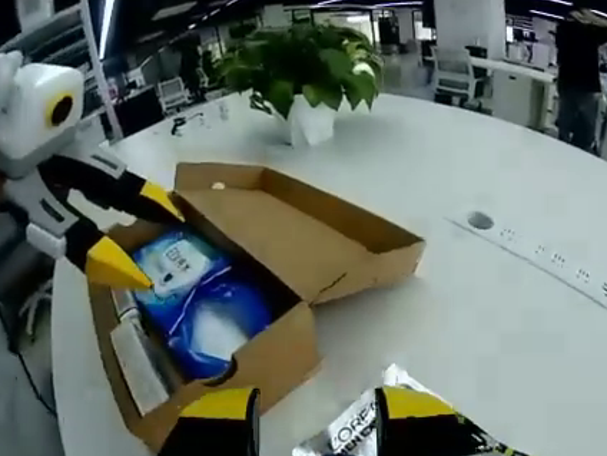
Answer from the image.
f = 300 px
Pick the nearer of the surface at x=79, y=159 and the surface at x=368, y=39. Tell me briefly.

The surface at x=79, y=159, I think.

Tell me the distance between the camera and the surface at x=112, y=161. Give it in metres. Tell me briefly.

It's about 0.216 meters away.

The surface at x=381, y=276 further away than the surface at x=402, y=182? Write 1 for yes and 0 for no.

0

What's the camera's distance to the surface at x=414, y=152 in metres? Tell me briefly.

0.586 meters, roughly.

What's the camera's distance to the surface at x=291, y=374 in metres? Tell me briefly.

About 0.218 meters from the camera.

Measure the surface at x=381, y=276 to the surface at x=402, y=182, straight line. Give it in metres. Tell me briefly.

Just about 0.289 meters.

